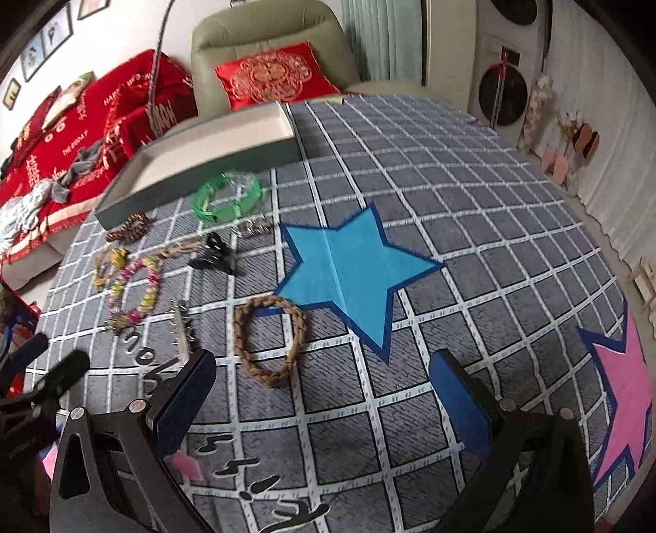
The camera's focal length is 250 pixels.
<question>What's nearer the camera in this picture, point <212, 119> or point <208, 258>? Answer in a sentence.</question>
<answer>Point <208, 258> is closer.</answer>
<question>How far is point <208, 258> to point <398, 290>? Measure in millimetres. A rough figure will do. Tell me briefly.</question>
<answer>141 mm or so.</answer>
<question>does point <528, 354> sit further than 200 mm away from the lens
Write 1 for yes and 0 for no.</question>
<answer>0</answer>
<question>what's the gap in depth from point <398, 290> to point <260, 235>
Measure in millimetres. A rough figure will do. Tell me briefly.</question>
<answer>Roughly 43 mm.</answer>
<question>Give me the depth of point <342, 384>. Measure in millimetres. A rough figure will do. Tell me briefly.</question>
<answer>134 mm from the camera.</answer>
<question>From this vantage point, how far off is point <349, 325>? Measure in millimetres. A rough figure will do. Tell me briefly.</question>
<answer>Roughly 155 mm from the viewpoint.</answer>
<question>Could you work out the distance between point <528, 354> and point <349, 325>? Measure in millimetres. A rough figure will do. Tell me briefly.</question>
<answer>roughly 130 mm</answer>
